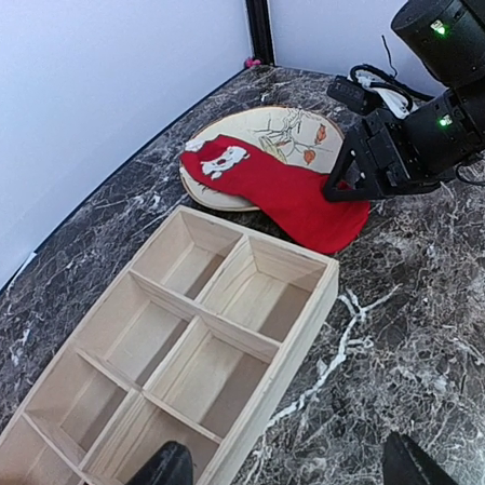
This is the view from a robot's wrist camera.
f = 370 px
Assuming the wooden divided tray at (186, 355) stays put, should the red sock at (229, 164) be carried down or up in the picture to reach it? Down
To end up at the wooden divided tray at (186, 355), does the red sock have to move farther from the camera or closer to it? Closer
From the camera's view, is the wooden divided tray at (186, 355) positioned to the right of the gripper? Answer yes or no. No
Does the red sock sit left of your fingertips? Answer yes or no. Yes
